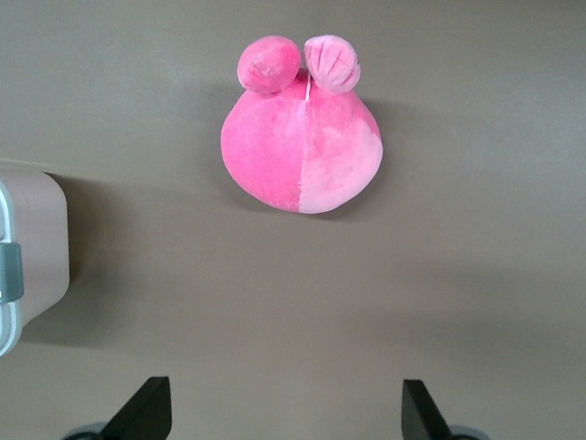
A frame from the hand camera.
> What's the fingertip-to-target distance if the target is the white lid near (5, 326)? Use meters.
0.433
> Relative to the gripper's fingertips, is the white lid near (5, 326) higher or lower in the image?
higher
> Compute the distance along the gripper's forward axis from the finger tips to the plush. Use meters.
0.242
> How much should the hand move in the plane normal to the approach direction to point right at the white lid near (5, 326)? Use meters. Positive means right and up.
[-0.334, -0.061]
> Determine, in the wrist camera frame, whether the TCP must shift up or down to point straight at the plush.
up
